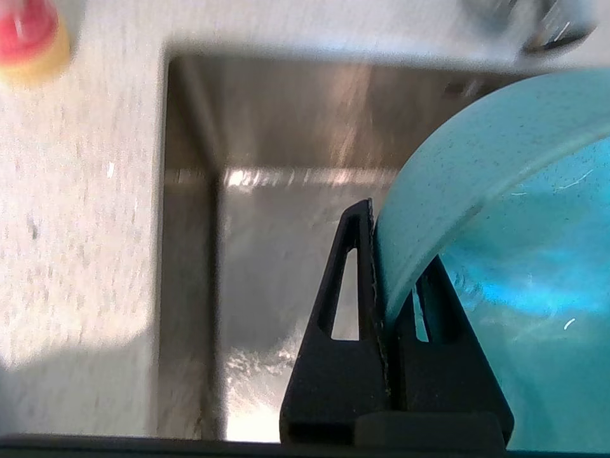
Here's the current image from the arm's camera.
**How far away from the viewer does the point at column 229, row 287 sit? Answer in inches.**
16.3 in.

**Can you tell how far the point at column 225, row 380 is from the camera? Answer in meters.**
0.389 m.

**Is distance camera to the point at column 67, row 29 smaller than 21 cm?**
Nope.

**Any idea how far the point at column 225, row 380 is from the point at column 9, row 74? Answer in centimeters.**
28.5 cm.

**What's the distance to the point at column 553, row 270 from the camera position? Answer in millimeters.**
141 mm.

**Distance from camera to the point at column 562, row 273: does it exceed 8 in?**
Nope.

